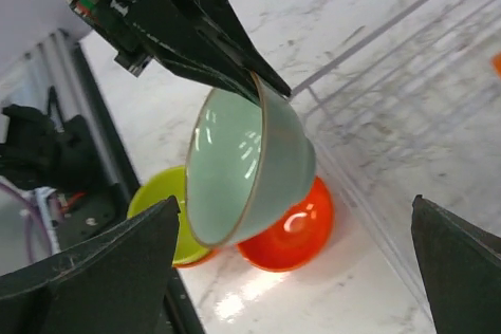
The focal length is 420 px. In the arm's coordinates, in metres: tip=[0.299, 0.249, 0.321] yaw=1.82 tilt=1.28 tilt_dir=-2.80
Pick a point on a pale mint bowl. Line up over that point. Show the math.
Pale mint bowl: pixel (236, 186)
Where the gripper would land: (390, 284)
Error right in the picture ~ -0.086 m
Error up in the picture ~ 0.057 m
Picture right, in the arm's axes = (cos(yaw), sin(yaw)) = (cos(1.82), sin(1.82)) = (-0.247, 0.969)
Picture up, in the arm's axes = (-sin(yaw), cos(yaw)) = (-0.969, -0.247)
Move = error right * picture right + error up * picture up = -0.086 * (-0.247, 0.969) + 0.057 * (-0.969, -0.247) = (-0.034, -0.097) m
Goal = tip + move = (0.299, 0.249) + (-0.034, -0.097) = (0.265, 0.152) m
Distance to move = sqrt((-0.034)**2 + (-0.097)**2) = 0.103 m
Lined up already (within 0.02 m)? 0.103 >= 0.02, so no
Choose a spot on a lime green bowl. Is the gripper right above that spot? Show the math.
Lime green bowl: pixel (168, 184)
Where the gripper would land: (390, 284)
Error right in the picture ~ -0.233 m
Error up in the picture ~ 0.113 m
Picture right, in the arm's axes = (cos(yaw), sin(yaw)) = (cos(1.82), sin(1.82)) = (-0.247, 0.969)
Picture up, in the arm's axes = (-sin(yaw), cos(yaw)) = (-0.969, -0.247)
Move = error right * picture right + error up * picture up = -0.233 * (-0.247, 0.969) + 0.113 * (-0.969, -0.247) = (-0.052, -0.254) m
Goal = tip + move = (0.299, 0.249) + (-0.052, -0.254) = (0.247, -0.005) m
Distance to move = sqrt((-0.052)**2 + (-0.254)**2) = 0.259 m
Lined up (within 0.02 m)? 0.259 >= 0.02, so no
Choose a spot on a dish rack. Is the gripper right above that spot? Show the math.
Dish rack: pixel (410, 115)
Where the gripper would land: (390, 284)
Error right in the picture ~ 0.039 m
Error up in the picture ~ 0.183 m
Picture right, in the arm's axes = (cos(yaw), sin(yaw)) = (cos(1.82), sin(1.82)) = (-0.247, 0.969)
Picture up, in the arm's axes = (-sin(yaw), cos(yaw)) = (-0.969, -0.247)
Move = error right * picture right + error up * picture up = 0.039 * (-0.247, 0.969) + 0.183 * (-0.969, -0.247) = (-0.187, -0.007) m
Goal = tip + move = (0.299, 0.249) + (-0.187, -0.007) = (0.112, 0.242) m
Distance to move = sqrt((-0.187)**2 + (-0.007)**2) = 0.187 m
Lined up (within 0.02 m)? 0.187 >= 0.02, so no
